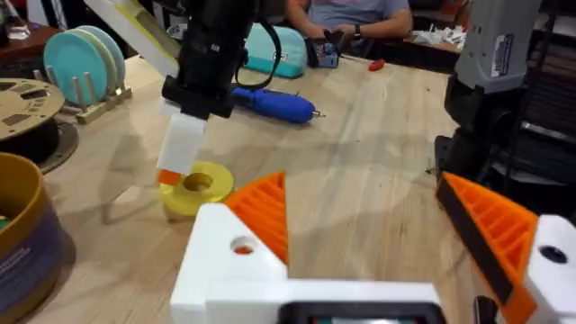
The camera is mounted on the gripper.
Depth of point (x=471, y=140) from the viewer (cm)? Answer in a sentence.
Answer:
The distance from the camera to point (x=471, y=140) is 43.3 centimeters.
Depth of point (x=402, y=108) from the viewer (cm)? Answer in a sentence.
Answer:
The distance from the camera to point (x=402, y=108) is 68.3 centimeters.
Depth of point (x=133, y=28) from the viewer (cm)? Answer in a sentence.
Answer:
The distance from the camera to point (x=133, y=28) is 28.5 centimeters.
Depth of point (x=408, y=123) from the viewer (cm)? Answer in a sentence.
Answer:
The distance from the camera to point (x=408, y=123) is 63.1 centimeters.
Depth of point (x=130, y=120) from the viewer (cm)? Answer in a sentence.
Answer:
The distance from the camera to point (x=130, y=120) is 55.3 centimeters.
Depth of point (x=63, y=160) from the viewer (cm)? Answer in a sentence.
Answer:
The distance from the camera to point (x=63, y=160) is 44.5 centimeters.
